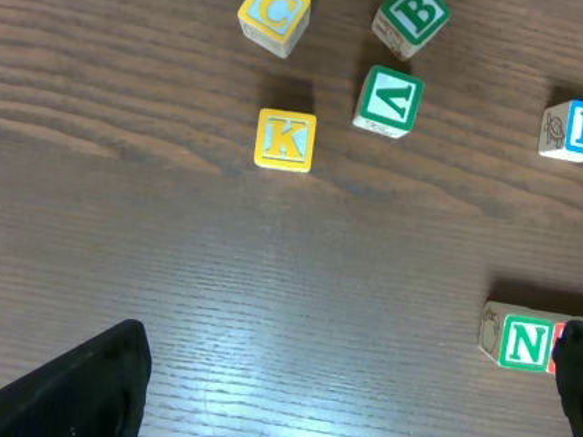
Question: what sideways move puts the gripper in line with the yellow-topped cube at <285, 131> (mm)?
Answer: Looks like 33mm to the left.

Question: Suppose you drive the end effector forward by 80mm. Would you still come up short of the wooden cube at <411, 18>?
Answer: Yes.

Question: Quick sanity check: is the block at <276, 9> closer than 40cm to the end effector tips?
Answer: Yes.

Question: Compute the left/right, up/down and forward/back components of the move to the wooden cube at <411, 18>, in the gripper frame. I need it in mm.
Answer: Shift 35mm to the right, 46mm up and 193mm forward.

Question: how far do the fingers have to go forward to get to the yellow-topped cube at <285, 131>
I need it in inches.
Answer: It's 6.2in.

